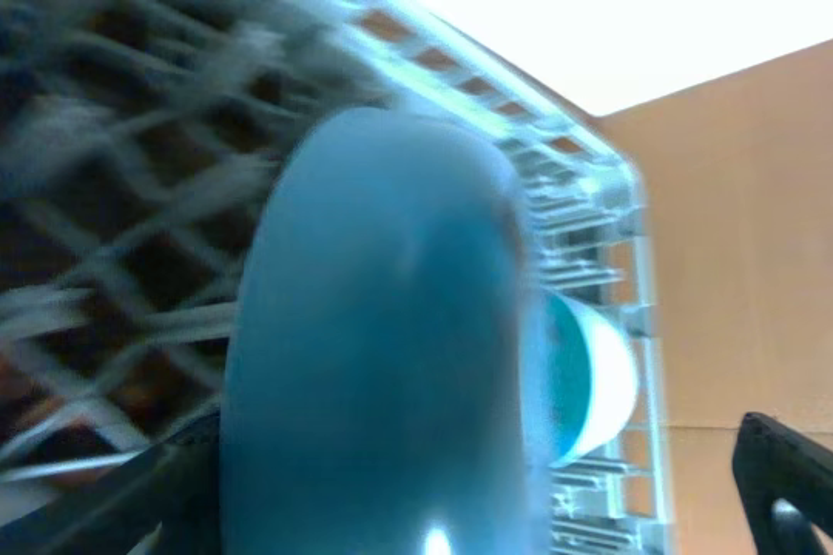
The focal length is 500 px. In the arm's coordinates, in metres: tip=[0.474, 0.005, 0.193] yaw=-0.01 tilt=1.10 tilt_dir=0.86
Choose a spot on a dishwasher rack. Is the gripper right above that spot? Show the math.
Dishwasher rack: pixel (623, 264)
Where the gripper would land: (118, 443)
Offset right in the image: about 0.363 m
Offset up in the image: about 0.166 m
Image right, in the arm's axes = (cos(yaw), sin(yaw)) = (cos(-0.01), sin(-0.01)) = (1.000, -0.010)
Image up, in the arm's axes = (-sin(yaw), cos(yaw)) = (0.010, 1.000)
Move = offset right * image right + offset up * image up = 0.363 * (1.000, -0.010) + 0.166 * (0.010, 1.000) = (0.365, 0.162) m
Goal = tip + move = (0.474, 0.005) + (0.365, 0.162) = (0.839, 0.167) m
Length of the move = sqrt(0.365^2 + 0.162^2) = 0.399 m
Lined up (within 0.02 m)? 0.399 >= 0.02, so no
